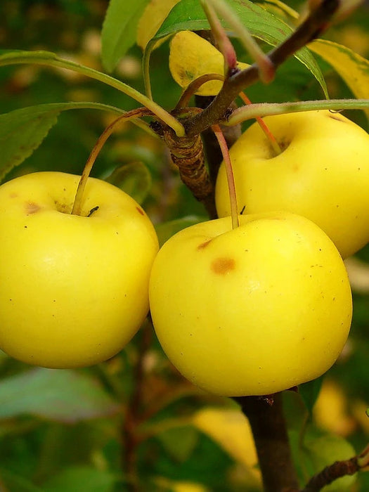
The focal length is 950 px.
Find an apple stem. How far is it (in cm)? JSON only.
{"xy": [96, 152], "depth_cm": 23.8}
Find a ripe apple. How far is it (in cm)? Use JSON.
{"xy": [250, 303], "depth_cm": 21.0}
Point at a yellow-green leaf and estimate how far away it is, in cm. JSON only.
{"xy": [196, 62], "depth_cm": 23.0}
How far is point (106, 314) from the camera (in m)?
0.226
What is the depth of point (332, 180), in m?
0.233
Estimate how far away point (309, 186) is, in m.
0.232
